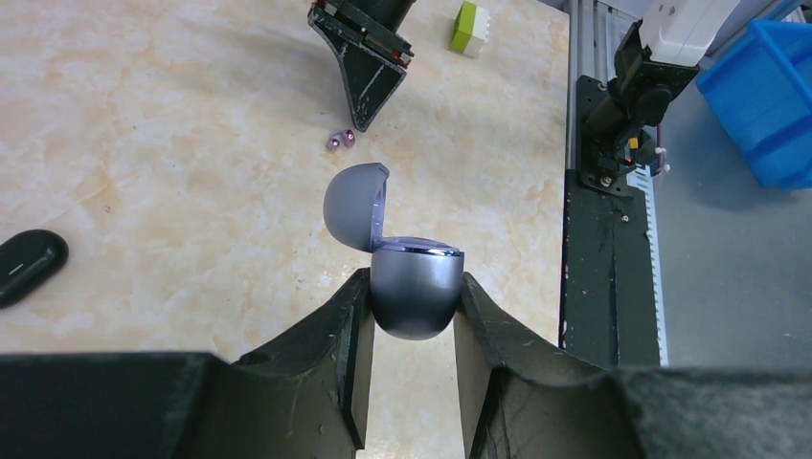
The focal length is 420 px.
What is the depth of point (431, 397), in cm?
36.4
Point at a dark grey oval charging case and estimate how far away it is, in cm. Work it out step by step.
Pixel: (416, 272)
Opposite edges: (355, 166), (442, 329)
Apparent span = sqrt((442 - 355)^2 + (329 - 166)^2) = 185 px
Actual span ≈ 5.3 cm
Depth = focal length * actual span / apparent span = 420 * 5.3 / 185 = 12.0 cm
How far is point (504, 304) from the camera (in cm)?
42.3
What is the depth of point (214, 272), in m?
0.355
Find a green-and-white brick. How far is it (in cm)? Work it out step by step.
Pixel: (469, 38)
Opposite edges: (454, 25), (488, 33)
Apparent span = sqrt((488 - 454)^2 + (33 - 25)^2) = 35 px
Actual span ≈ 4.6 cm
Depth = focal length * actual span / apparent span = 420 * 4.6 / 35 = 55.2 cm
